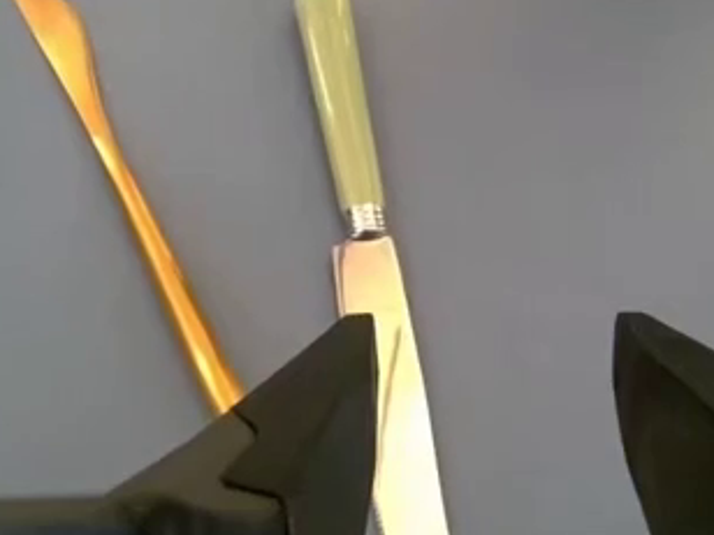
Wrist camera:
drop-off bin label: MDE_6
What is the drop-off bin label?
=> The drop-off bin label is MDE_6.
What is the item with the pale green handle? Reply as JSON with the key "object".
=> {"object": "knife"}
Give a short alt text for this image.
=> Green-handled knife and gold utensil on grey
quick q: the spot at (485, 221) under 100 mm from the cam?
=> no
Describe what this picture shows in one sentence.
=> A knife with a pale green handle and a long gold-coloured utensil lie on a plain grey surface, with dark gripper fingers in the foreground.
